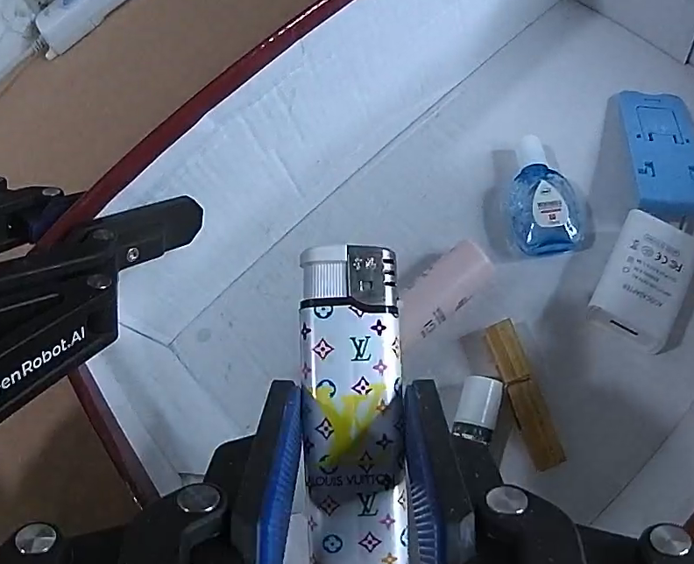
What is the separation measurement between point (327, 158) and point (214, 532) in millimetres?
187

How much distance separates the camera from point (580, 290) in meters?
0.212

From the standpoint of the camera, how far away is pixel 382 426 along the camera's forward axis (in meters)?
0.114

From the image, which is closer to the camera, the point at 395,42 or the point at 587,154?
the point at 395,42

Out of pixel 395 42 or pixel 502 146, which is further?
pixel 502 146

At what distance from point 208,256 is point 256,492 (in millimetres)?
158

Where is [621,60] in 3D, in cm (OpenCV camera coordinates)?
(15.0, -11.9, 24.9)

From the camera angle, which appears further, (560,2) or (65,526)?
(560,2)

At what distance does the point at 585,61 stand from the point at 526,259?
124 millimetres

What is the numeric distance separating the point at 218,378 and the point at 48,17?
1.129 feet

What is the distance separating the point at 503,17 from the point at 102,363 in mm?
244

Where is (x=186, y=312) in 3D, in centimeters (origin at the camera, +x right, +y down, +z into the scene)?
(-7.4, 1.4, 24.1)

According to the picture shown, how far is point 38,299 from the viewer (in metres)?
0.123

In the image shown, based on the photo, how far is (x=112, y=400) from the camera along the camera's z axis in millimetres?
142

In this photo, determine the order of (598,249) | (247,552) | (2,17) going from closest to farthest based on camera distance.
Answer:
1. (247,552)
2. (598,249)
3. (2,17)

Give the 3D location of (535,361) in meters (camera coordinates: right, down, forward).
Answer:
(0.076, 0.032, 0.207)

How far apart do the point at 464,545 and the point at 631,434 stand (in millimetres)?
151

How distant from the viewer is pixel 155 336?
0.235m

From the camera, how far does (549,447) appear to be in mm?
182

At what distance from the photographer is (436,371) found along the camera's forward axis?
0.215 meters

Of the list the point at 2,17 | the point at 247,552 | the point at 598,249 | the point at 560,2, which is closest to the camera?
the point at 247,552

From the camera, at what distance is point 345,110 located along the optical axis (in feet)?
0.724

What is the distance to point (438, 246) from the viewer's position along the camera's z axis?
23.5cm
